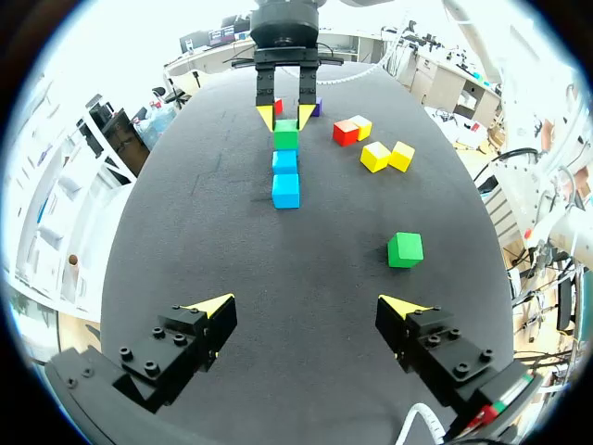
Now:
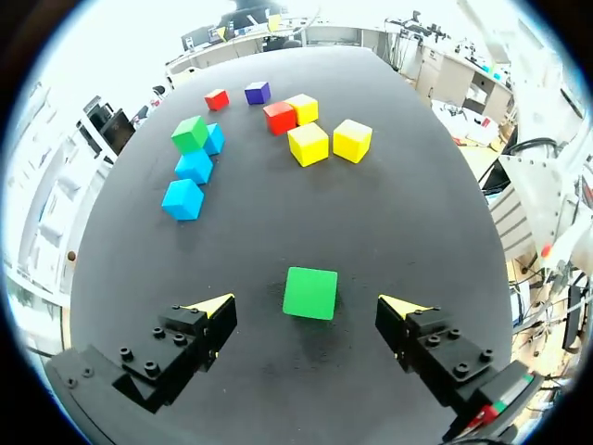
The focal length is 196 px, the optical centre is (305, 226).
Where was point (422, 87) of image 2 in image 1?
[415, 93]
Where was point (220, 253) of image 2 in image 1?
[331, 231]
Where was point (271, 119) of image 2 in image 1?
[343, 133]
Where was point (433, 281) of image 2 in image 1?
[457, 244]
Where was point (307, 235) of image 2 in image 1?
[387, 217]
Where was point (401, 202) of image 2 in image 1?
[434, 198]
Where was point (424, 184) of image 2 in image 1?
[444, 186]
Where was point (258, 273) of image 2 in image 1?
[363, 242]
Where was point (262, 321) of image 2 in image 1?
[372, 274]
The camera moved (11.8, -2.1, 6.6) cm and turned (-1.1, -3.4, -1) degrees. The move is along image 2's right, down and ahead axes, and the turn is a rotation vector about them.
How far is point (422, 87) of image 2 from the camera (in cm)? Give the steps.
In image 1: (415, 93)
Lens distortion: too large to triangulate
Estimated depth: about 134.6 cm
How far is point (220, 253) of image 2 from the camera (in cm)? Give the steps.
In image 1: (331, 231)
Lens distortion: too large to triangulate
Estimated depth: about 16.1 cm
